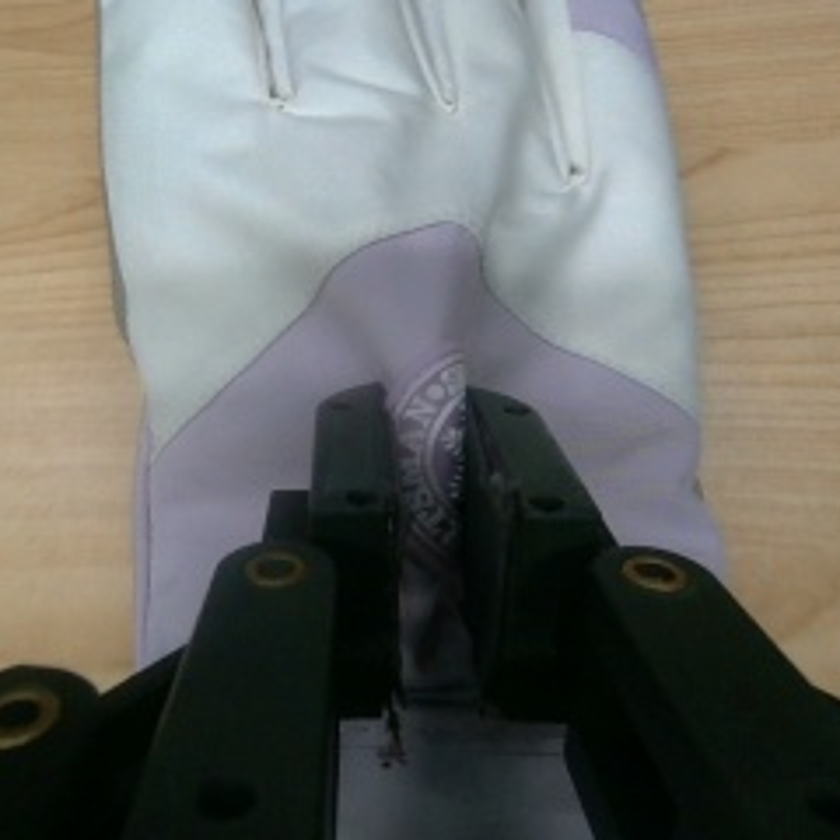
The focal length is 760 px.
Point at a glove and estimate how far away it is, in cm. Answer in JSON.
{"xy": [390, 169], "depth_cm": 9.4}
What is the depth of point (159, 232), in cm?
10.0
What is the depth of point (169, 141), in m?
0.103
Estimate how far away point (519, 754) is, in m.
0.087
